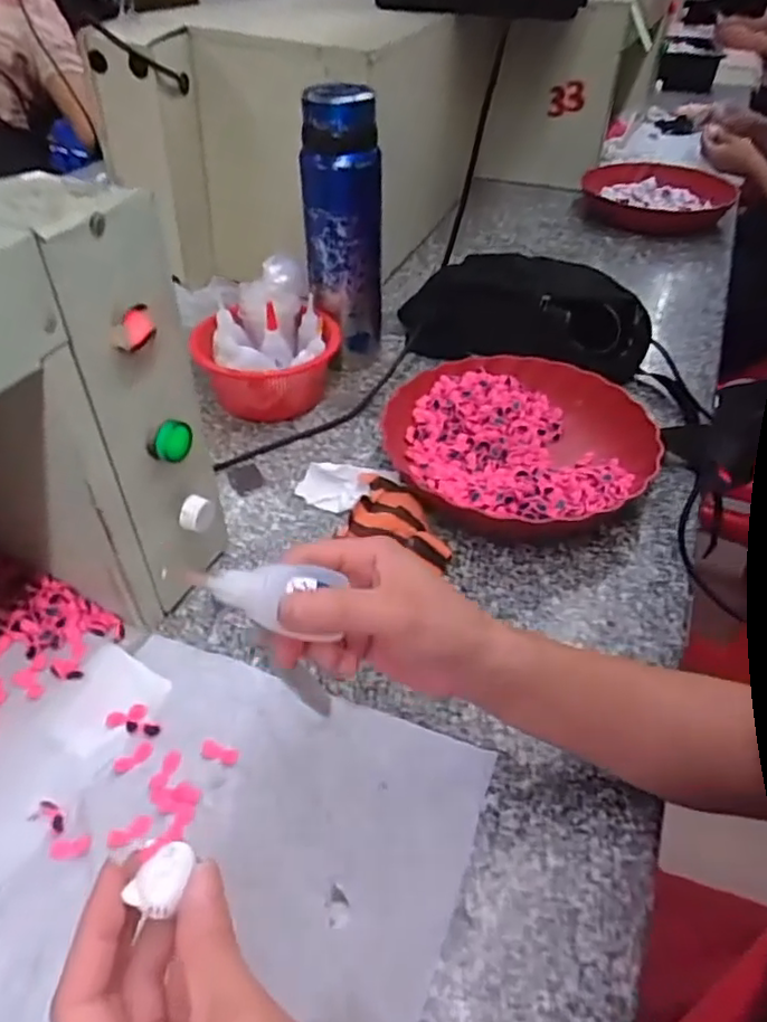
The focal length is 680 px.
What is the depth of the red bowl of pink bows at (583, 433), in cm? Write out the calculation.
Endpoints: (382, 446), (662, 446)
Real span: about 26.3 cm
Span in the image = 662 - 382 = 280 px
Depth = focal length * real span / span in the image = 680 * 26.3 / 280 = 63.9 cm
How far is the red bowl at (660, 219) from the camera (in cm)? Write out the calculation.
Endpoints: (580, 184), (736, 202)
Real span: about 26.1 cm
Span in the image = sqrt((736 - 580)^2 + (202 - 184)^2) = 157 px
Depth = focal length * real span / span in the image = 680 * 26.1 / 157 = 113.0 cm
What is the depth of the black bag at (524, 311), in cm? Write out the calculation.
Endpoints: (400, 307), (651, 341)
Real span: about 28.7 cm
Span in the image = sqrt((651 - 400)^2 + (341 - 307)^2) = 253 px
Depth = focal length * real span / span in the image = 680 * 28.7 / 253 = 77.1 cm
